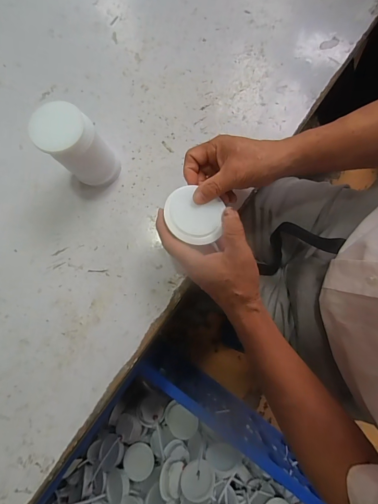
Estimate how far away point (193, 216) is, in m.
0.34
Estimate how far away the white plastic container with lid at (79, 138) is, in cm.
38.4
